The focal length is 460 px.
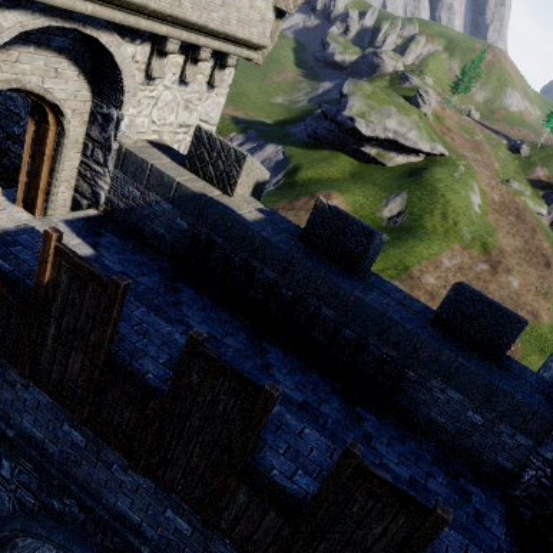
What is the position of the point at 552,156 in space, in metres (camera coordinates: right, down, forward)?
(39.75, -17.26, 61.07)

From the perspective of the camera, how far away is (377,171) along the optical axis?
46587mm

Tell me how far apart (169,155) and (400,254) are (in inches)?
1087

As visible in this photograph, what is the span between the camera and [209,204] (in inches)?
357

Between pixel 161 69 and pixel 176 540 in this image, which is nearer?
pixel 176 540

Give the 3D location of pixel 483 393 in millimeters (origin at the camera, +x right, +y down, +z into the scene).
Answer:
(3506, 1959, 7381)

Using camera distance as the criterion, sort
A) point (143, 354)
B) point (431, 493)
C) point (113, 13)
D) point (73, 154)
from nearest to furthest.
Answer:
point (143, 354) → point (431, 493) → point (113, 13) → point (73, 154)

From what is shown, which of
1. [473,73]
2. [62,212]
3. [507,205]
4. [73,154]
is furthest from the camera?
[473,73]

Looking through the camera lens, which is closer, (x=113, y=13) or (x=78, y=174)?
(x=113, y=13)

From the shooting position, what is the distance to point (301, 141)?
53.0m

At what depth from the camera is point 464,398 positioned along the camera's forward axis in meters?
7.57

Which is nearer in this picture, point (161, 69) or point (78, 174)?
point (161, 69)

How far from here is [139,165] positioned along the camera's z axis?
31.6 feet

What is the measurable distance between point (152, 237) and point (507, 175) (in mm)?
55940

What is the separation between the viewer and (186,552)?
6278mm

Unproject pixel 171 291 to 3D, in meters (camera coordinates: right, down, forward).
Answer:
(-1.95, 0.27, 9.13)

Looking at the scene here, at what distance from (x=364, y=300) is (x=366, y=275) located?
3.14 feet

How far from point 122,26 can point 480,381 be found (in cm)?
876

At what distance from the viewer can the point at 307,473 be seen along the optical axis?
5.32 metres

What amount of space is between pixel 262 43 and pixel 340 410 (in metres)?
8.56

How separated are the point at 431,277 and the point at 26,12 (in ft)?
101

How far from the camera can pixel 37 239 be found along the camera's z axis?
7.21 meters

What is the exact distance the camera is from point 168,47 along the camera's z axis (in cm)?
901
